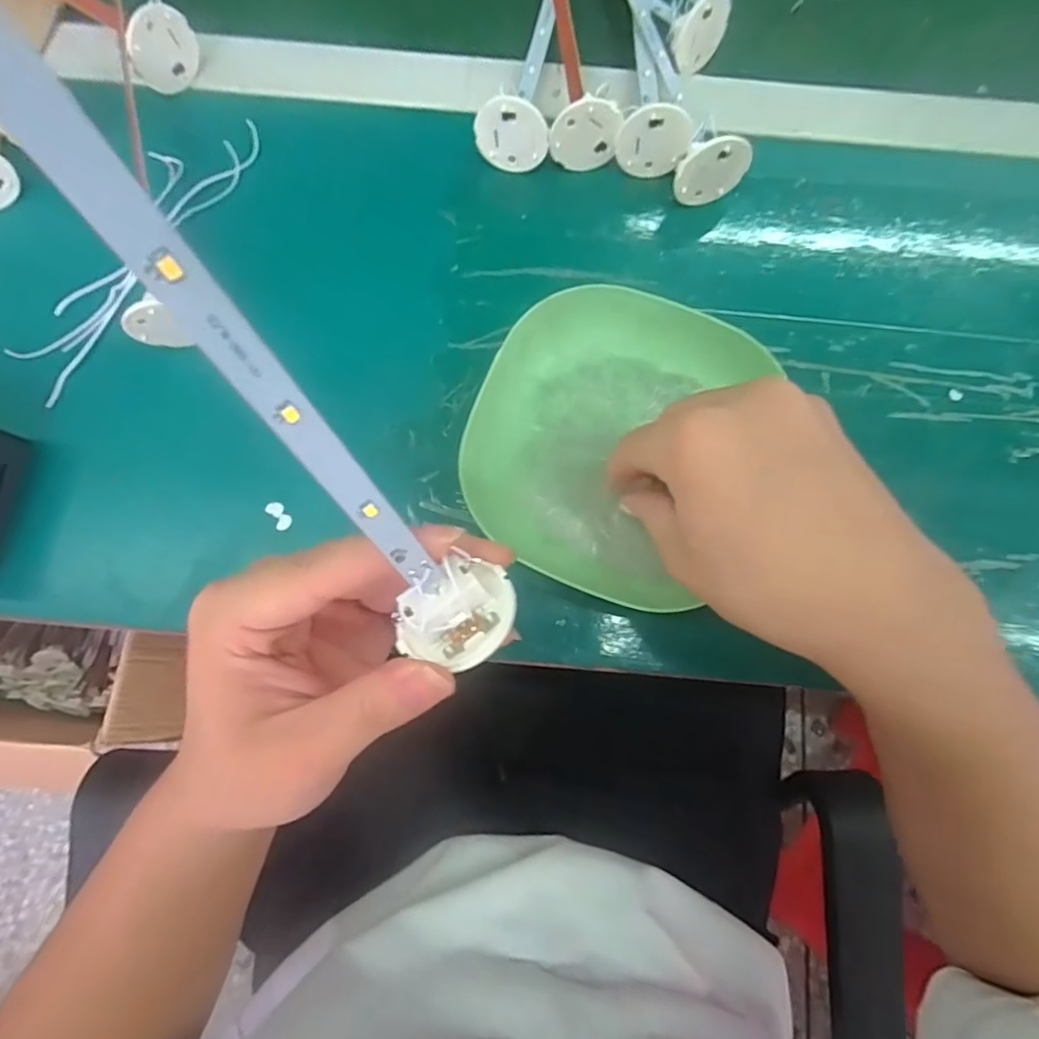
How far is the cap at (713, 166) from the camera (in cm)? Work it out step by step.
Edge pixels: (675, 170), (748, 170)
Real size ≈ 3.8 cm
Apparent size = 748 - 675 = 73 px
Focal length ≈ 590 px
Depth = focal length * real size / apparent size = 590 * 3.8 / 73 = 30.7 cm
